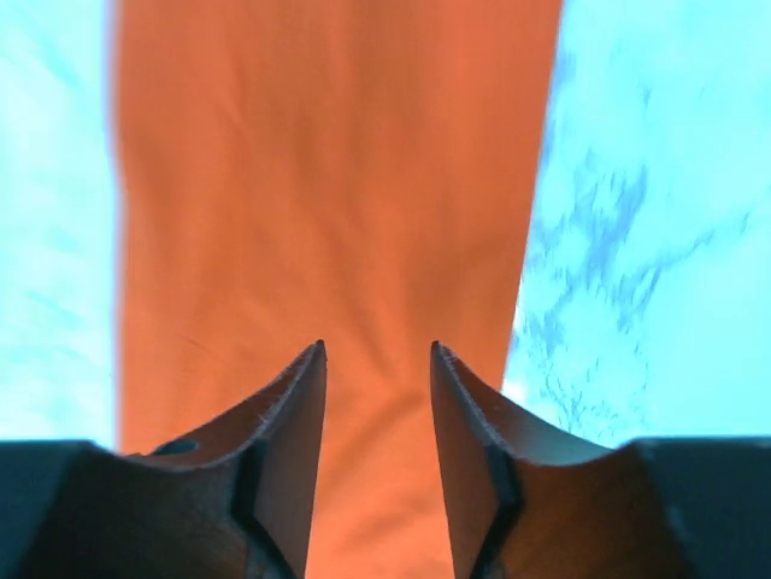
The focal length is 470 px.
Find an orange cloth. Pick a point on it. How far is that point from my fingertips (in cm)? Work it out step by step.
Where the fingertips would meet: at (377, 356), depth ≈ 14.9 cm
Orange cloth: at (328, 157), depth ≈ 21.0 cm
Ahead = object depth - fingertip depth = 21.0 - 14.9 = 6.1 cm
Right of the fingertips ≈ -2.3 cm
Down from the fingertips ≈ -8.0 cm
Total distance = √(ahead² + right² + down²) = √(6.1² + (-2.3)² + (-8.0)²) = 10.3 cm
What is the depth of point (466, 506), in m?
0.09
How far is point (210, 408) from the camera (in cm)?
24.1
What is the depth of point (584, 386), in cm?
21.7
